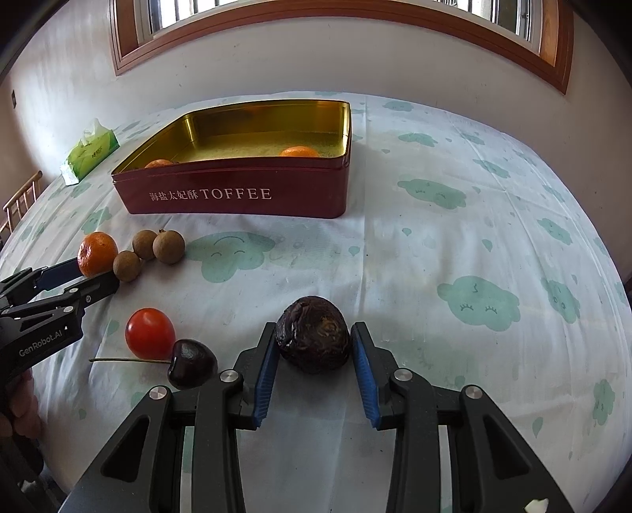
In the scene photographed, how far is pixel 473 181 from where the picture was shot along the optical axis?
229 mm

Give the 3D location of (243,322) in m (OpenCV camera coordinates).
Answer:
(-0.041, 0.031, 0.133)

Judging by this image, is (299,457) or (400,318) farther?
(400,318)

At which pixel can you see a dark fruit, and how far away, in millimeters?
[313,336], 102 millimeters

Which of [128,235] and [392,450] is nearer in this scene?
[392,450]

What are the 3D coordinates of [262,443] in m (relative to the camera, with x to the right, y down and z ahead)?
(-0.025, 0.085, 0.093)

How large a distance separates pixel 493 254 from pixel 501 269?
1.6 centimetres

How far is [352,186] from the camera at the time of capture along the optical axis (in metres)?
0.21

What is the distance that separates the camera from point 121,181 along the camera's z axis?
170 mm

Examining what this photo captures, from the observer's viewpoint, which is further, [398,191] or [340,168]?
[398,191]

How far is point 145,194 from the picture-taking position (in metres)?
0.18

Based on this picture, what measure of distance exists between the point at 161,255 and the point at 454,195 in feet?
0.86

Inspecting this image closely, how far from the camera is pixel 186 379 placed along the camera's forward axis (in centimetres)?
9.5

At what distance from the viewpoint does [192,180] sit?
0.17m

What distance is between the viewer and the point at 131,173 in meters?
0.16

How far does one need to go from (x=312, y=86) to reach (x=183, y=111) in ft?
1.14

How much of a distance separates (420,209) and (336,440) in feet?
0.60

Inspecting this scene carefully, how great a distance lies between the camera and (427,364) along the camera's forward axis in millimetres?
115
